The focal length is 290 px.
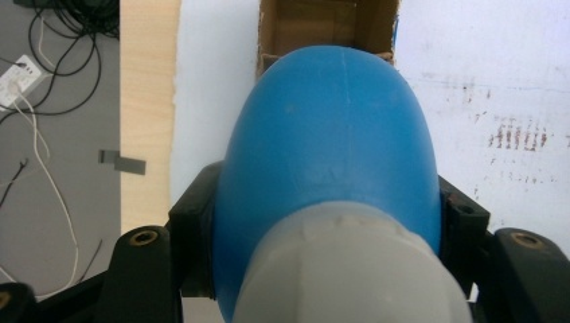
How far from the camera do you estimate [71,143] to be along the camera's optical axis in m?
1.09

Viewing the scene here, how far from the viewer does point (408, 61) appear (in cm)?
36.6

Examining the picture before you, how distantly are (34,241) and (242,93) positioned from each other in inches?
50.96

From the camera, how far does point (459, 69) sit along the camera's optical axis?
14.39 inches

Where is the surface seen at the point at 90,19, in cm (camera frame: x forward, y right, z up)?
(101.1, -68.1, 49.8)

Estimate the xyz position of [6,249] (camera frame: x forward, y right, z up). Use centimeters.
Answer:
(117.5, -113.1, -35.4)

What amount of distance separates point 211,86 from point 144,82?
9.8 centimetres

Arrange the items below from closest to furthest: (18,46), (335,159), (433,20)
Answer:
(335,159)
(433,20)
(18,46)

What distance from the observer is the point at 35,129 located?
3.582 feet

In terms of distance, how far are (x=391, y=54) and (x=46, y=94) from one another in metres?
1.30

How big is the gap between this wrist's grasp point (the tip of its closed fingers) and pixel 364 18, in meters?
0.26

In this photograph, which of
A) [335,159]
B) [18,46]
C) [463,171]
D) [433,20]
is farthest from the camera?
[18,46]

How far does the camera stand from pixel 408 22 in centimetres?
35.8

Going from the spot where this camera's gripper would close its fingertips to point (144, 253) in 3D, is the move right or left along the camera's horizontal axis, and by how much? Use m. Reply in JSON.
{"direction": "left", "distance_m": 0.040}

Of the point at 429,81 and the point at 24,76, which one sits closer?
the point at 429,81

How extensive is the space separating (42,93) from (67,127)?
0.15m

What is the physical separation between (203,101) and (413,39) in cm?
27.9

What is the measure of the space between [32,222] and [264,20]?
4.587 feet

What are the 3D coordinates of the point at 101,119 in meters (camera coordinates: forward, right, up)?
(1.073, -0.681, 0.159)

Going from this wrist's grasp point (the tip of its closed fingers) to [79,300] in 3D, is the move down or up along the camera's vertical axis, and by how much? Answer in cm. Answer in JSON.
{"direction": "down", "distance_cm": 2.3}

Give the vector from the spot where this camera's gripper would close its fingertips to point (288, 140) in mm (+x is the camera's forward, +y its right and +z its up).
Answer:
(-43, -9, 13)

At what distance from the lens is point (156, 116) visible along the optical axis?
406mm

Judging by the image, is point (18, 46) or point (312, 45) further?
point (18, 46)

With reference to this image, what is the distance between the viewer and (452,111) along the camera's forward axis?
374mm

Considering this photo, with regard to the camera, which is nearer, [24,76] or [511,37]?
[511,37]

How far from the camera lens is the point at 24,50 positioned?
3.419 feet

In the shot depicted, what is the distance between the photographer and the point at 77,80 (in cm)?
105.6
